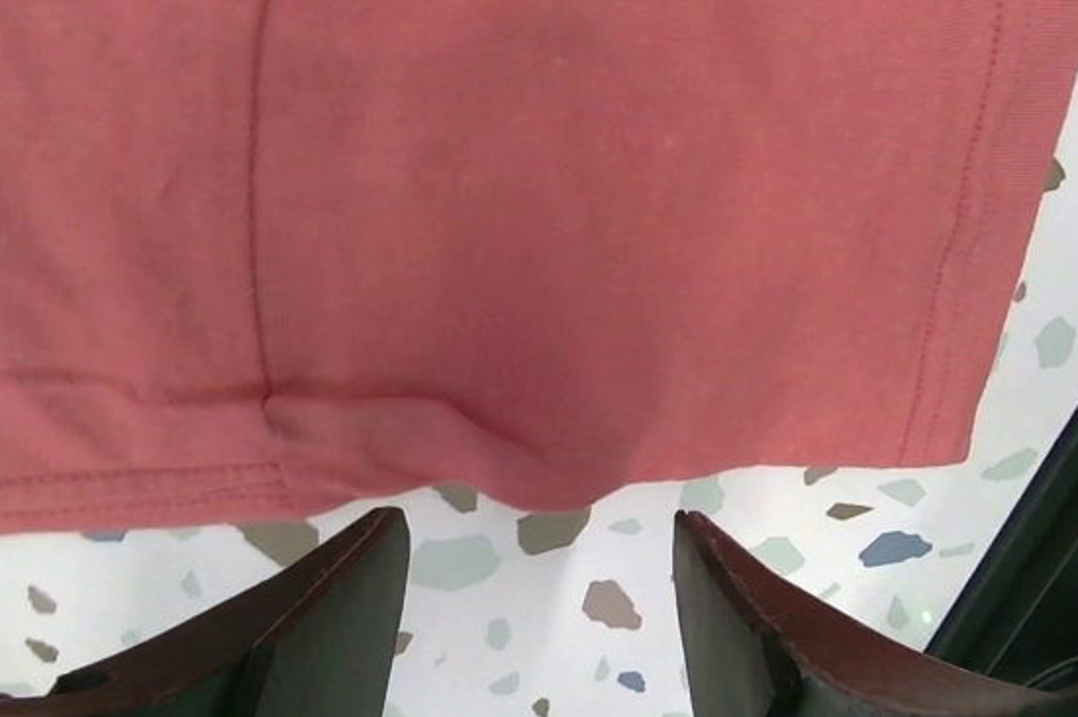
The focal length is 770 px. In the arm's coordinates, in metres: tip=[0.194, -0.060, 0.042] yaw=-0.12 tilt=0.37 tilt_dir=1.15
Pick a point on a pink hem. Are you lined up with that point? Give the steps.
Pink hem: at (530, 480)
Spot straight below the gripper: (527, 433)
Gap right in the image ≈ 0.000 m
Gap up in the image ≈ -0.012 m
Image right, in the arm's axes = (cos(yaw), sin(yaw)) = (cos(-0.12), sin(-0.12)) = (0.993, -0.120)
Image up, in the arm's axes = (-sin(yaw), cos(yaw)) = (0.120, 0.993)
Move = gap right × image right + gap up × image up = 0.000 × (0.993, -0.120) + (-0.012) × (0.120, 0.993) = (-0.001, -0.012) m
New position = tip + move = (0.194, -0.060) + (-0.001, -0.012) = (0.193, -0.072) m
Distance to move = √((-0.001)² + (-0.012)²) = 0.012 m
Lined up (within 0.02 m)? 0.012 < 0.02, so yes
